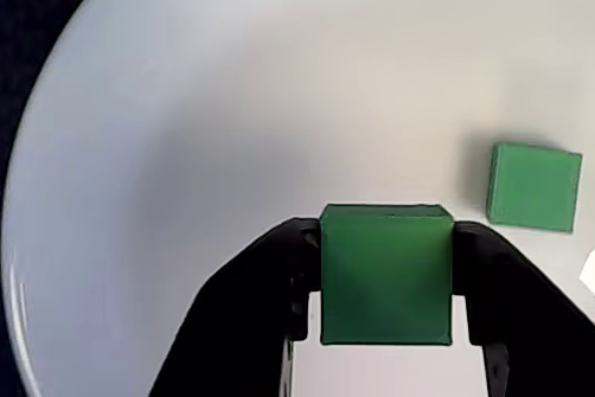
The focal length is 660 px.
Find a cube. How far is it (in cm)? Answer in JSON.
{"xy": [533, 180], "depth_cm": 16.8}
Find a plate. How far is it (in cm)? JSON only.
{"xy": [378, 5], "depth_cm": 18.1}
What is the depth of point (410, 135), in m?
0.186
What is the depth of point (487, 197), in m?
0.177
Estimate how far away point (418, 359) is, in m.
0.181
